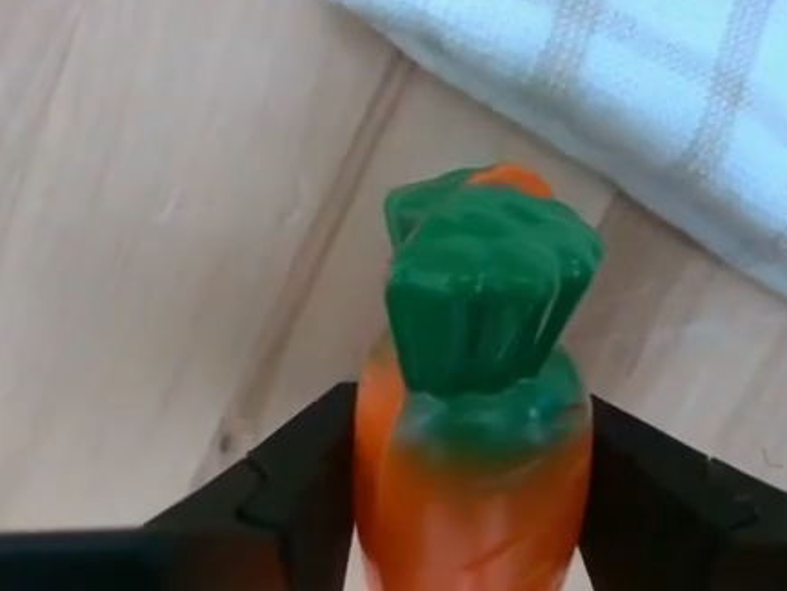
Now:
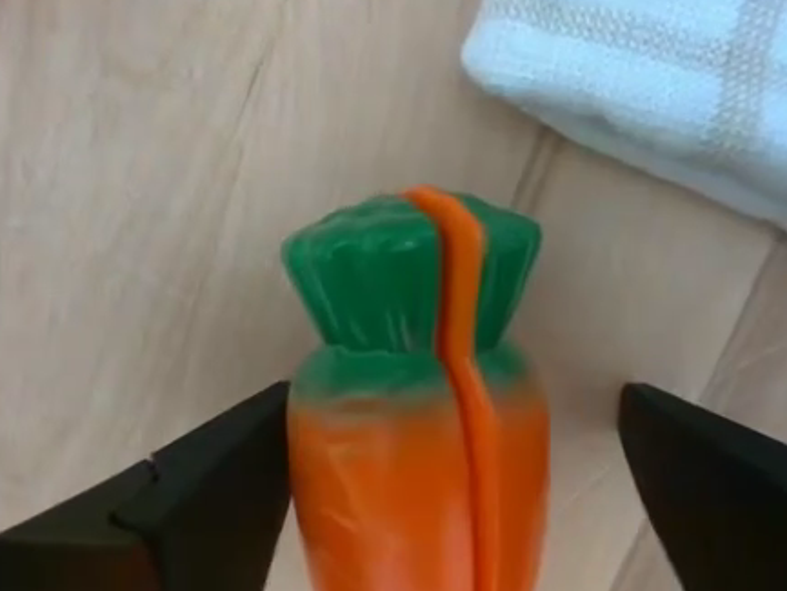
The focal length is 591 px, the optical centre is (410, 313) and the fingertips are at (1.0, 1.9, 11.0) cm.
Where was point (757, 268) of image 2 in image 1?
[598, 216]
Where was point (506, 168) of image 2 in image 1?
[357, 85]
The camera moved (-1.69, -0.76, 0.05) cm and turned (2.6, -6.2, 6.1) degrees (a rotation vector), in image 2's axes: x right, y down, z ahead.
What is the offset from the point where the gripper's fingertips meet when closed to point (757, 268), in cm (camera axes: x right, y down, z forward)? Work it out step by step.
Same point in image 1: (598, 216)
Lens distortion: small
With the camera's turn undone = (598, 216) rotated by (-2.6, 6.2, -6.1) degrees = (659, 216)
Parallax in x = 659 - 757 = -98 px
Pixels from centre = 659 - 410 = 249 px
Depth = (focal length * move right - pixels from centre * move ahead) / parallax = (591 * (-1.69) - 249 * 0.05) / (-98) = (-998.79 - 12.45) / (-98) = -1011.24 / (-98) = 10.3 cm
Right of the camera = (x - centre x) * depth / focal length = (757 - 410) * 10.3 / 591 = 6.0 cm
Down from the camera = (y - centre y) * depth / focal length = (268 - 313) * 10.3 / 591 = -0.8 cm
From the fingertips = (right, down, depth) - fingertips = (6.0, -0.8, 10.3) - (1.0, 1.9, 11.0) = (5.0, -2.7, -0.7) cm
Would closing now pinch that exact spot? no
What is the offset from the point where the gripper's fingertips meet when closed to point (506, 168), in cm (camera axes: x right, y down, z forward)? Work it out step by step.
Same point in image 1: (357, 85)
Lens distortion: small
With the camera's turn undone = (357, 85) rotated by (-2.6, 6.2, -6.1) degrees = (399, 120)
Parallax in x = 399 - 506 = -107 px
Pixels from centre = 399 - 410 = -11 px
Depth = (focal length * move right - pixels from centre * move ahead) / parallax = (591 * (-1.69) - (-11) * 0.05) / (-107) = (-998.79 - (-0.55)) / (-107) = -998.24 / (-107) = 9.3 cm
Right of the camera = (x - centre x) * depth / focal length = (506 - 410) * 9.3 / 591 = 1.5 cm
Down from the camera = (y - centre y) * depth / focal length = (168 - 313) * 9.3 / 591 = -2.3 cm
From the fingertips = (right, down, depth) - fingertips = (1.5, -2.3, 9.3) - (1.0, 1.9, 11.0) = (0.5, -4.2, -1.7) cm
Would closing now pinch that exact spot? no
